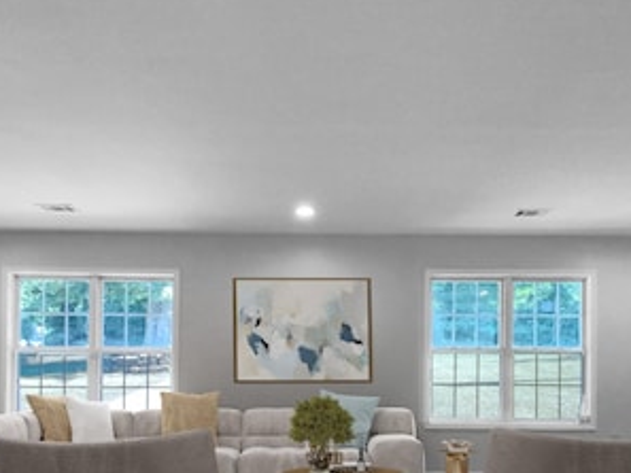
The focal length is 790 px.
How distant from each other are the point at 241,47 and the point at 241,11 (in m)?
0.35

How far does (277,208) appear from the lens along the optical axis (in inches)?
268

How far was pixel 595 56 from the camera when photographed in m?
3.45

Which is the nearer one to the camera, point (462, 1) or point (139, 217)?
point (462, 1)

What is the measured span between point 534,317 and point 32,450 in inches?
257

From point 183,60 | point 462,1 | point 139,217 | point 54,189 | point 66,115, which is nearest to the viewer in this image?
point 462,1

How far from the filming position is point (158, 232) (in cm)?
803

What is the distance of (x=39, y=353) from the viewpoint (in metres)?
8.02

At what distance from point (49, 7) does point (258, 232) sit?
504cm

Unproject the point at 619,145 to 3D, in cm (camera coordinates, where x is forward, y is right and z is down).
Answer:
(480, 184, -54)

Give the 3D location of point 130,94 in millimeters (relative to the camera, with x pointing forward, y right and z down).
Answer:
(4007, -900, -686)

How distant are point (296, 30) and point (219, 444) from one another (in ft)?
16.4

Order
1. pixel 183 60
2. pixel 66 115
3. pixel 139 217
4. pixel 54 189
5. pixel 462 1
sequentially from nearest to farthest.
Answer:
pixel 462 1, pixel 183 60, pixel 66 115, pixel 54 189, pixel 139 217

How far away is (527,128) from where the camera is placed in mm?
4493

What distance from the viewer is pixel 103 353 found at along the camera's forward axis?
26.3ft

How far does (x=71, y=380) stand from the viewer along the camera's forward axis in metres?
8.01

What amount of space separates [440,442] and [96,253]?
3945 mm

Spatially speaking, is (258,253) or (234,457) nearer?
(234,457)

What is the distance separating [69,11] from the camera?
122 inches

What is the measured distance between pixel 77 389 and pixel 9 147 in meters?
3.72

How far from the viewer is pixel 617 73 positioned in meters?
3.64

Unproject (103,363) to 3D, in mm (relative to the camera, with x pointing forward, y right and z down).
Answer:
(8023, -2139, 1300)

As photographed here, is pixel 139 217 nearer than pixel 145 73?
No
